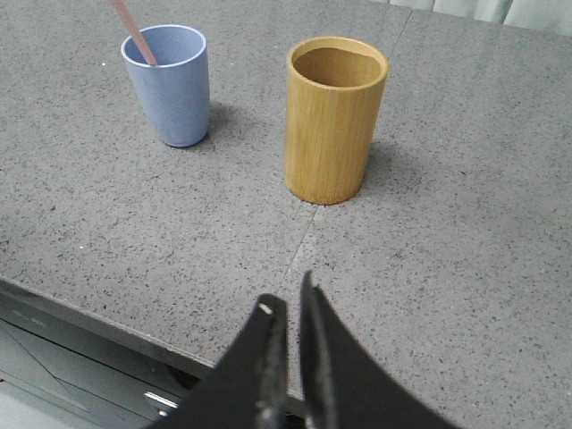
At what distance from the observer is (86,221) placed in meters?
0.410

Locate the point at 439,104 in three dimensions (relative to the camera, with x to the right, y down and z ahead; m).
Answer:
(0.191, -0.122, 0.542)

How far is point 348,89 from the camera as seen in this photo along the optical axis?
331mm

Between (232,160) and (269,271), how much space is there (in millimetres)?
145

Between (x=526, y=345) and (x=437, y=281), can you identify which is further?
(x=437, y=281)

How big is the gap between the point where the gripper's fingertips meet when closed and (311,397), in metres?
0.028

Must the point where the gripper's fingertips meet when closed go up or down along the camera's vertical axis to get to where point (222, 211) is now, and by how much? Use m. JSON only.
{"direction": "up", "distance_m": 0.025}

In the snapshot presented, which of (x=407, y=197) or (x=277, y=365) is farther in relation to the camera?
(x=407, y=197)

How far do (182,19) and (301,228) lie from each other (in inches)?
17.53

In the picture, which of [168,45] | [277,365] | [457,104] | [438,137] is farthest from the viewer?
[457,104]

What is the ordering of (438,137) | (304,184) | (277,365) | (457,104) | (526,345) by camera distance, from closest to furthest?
(277,365) → (526,345) → (304,184) → (438,137) → (457,104)

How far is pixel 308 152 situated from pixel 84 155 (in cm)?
24.8

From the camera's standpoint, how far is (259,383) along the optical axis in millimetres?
73

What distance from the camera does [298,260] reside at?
38.3cm

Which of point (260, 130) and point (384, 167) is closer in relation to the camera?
point (384, 167)

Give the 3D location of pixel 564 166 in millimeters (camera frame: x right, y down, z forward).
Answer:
(297, -40, 468)

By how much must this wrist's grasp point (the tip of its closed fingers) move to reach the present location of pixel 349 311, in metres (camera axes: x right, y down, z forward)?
(0.050, 0.054, 0.235)

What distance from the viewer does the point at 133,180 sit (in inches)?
17.58

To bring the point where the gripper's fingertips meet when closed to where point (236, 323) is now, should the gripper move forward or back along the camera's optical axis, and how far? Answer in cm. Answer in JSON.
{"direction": "forward", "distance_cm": 22.7}

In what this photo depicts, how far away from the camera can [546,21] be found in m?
0.664

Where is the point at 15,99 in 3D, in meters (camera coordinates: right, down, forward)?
(-0.323, -0.126, 0.535)

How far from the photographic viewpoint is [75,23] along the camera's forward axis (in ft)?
2.187

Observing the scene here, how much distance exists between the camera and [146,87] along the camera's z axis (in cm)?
41.3

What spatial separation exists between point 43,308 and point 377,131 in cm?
37.6

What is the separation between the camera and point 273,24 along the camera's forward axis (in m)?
0.673

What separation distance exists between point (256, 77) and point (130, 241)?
0.943 ft

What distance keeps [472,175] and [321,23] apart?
0.358 metres
